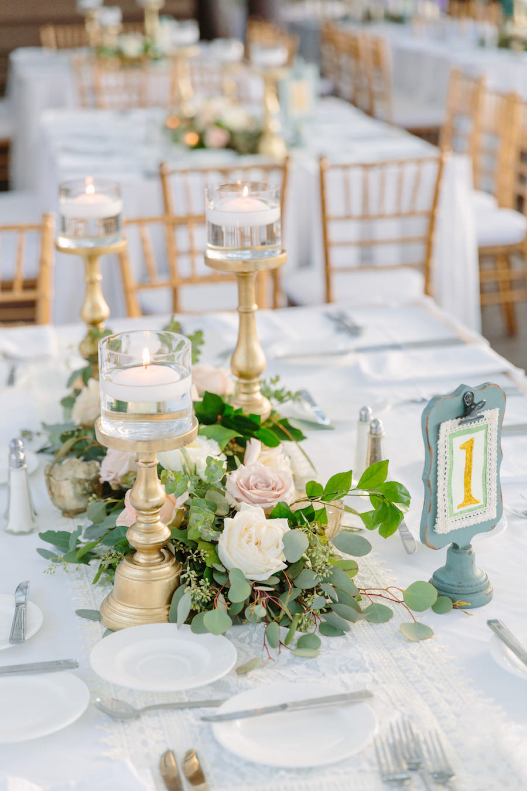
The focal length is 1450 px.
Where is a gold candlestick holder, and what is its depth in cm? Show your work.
Location: (147, 539)
Endpoints: (137, 625), (150, 440)
Size in pixels = sqrt((150 - 137)**2 + (625 - 440)**2) = 185 px
Actual size ~ 20.8 cm
Depth = focal length * actual size / size in pixels = 1450 * 20.8 / 185 = 163.0 cm
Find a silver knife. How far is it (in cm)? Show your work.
Location: (291, 705)
Endpoints: (203, 720), (372, 694)
Size in pixels = sqrt((372 - 203)**2 + (720 - 694)**2) = 171 px
Actual size ~ 17.6 cm
Depth = focal length * actual size / size in pixels = 1450 * 17.6 / 171 = 149.2 cm
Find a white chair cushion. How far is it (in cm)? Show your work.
Location: (355, 286)
Endpoints: (283, 286), (423, 286)
Size in pixels = 423 - 283 = 140 px
Actual size ~ 38.3 cm
Depth = focal length * actual size / size in pixels = 1450 * 38.3 / 140 = 396.7 cm
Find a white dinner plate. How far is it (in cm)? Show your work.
Location: (294, 728)
Endpoints: (212, 726), (375, 729)
Size in pixels = sqrt((375 - 212)**2 + (729 - 726)**2) = 163 px
Actual size ~ 16.5 cm
Depth = focal length * actual size / size in pixels = 1450 * 16.5 / 163 = 146.8 cm
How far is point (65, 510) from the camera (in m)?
1.894
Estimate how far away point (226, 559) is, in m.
1.607
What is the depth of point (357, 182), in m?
4.110
